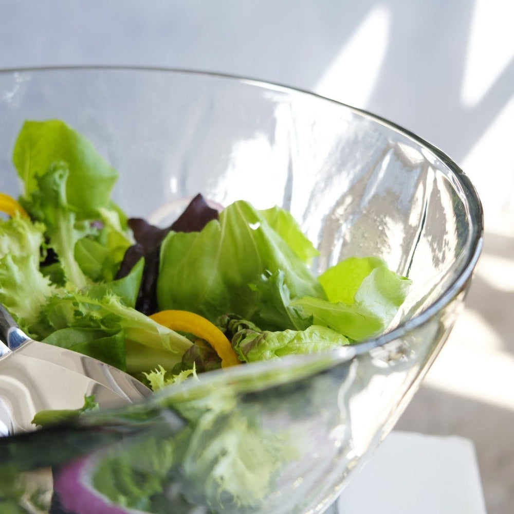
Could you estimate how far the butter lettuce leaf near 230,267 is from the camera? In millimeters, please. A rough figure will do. Looks like 502 mm.
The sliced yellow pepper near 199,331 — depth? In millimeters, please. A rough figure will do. The sliced yellow pepper near 199,331 sits about 469 mm away.
